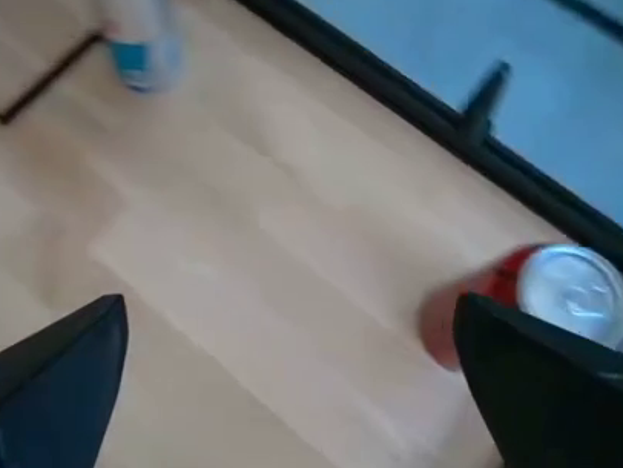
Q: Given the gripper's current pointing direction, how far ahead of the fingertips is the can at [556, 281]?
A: 12.4 centimeters
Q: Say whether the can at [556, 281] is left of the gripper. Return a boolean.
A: False
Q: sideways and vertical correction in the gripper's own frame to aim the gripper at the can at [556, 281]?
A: Right 14.1 centimeters and down 4.8 centimeters
